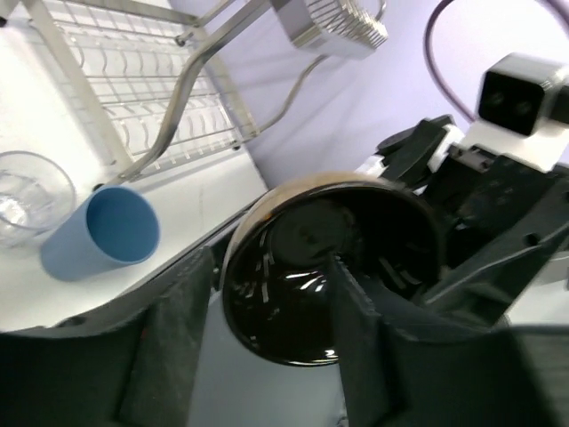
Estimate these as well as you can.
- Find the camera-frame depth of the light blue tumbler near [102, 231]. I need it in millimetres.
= 433
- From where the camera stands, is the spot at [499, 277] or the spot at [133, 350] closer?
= spot at [133, 350]
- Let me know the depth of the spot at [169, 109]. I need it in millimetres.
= 390
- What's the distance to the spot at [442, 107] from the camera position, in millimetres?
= 715
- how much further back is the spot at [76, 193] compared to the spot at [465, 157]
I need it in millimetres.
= 216
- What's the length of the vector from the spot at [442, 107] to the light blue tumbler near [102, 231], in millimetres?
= 669
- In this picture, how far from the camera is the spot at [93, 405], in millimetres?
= 60
